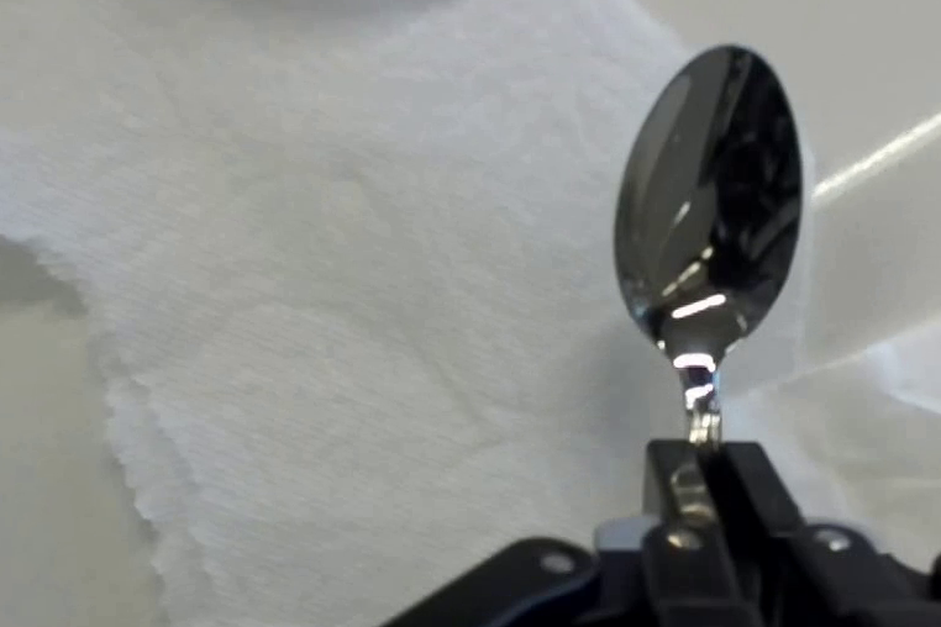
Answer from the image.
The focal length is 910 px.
### Which side of the image centre has room free of the paper towel at 298,151, right or left?
Right

### Pushing the paper towel at 298,151 from its right side in the image, would it travel toward the edge or the middle of the photo?
The edge

